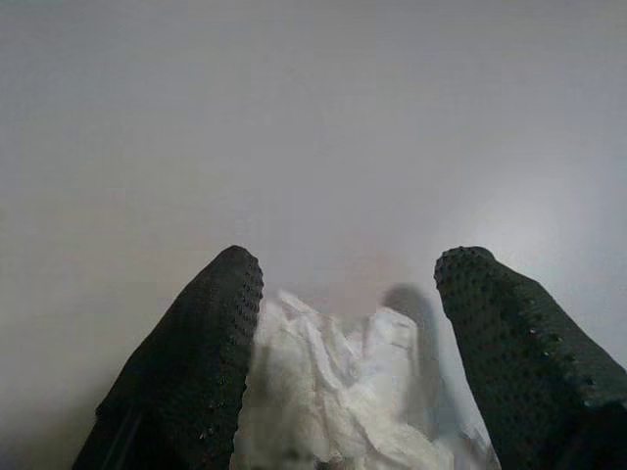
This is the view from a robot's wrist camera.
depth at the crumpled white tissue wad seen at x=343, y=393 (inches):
3
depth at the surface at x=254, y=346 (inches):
4
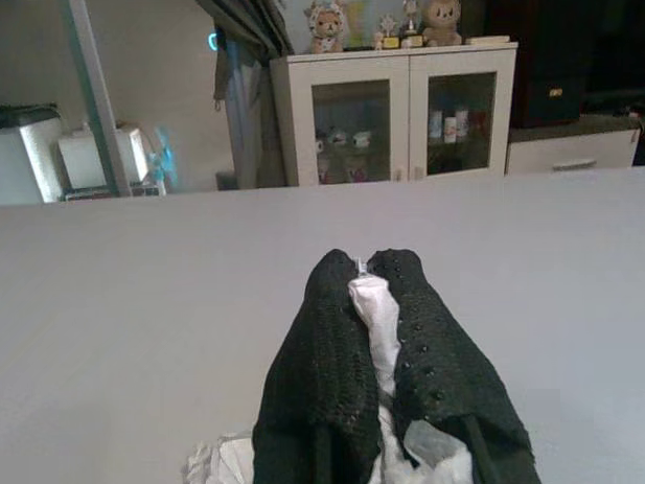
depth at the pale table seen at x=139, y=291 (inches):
12
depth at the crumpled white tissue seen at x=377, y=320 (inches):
3
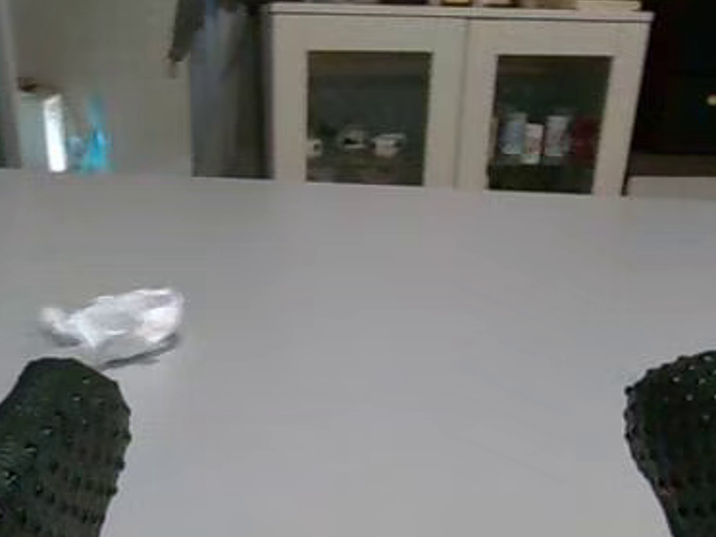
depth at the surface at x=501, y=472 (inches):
11
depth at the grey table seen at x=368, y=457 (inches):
11
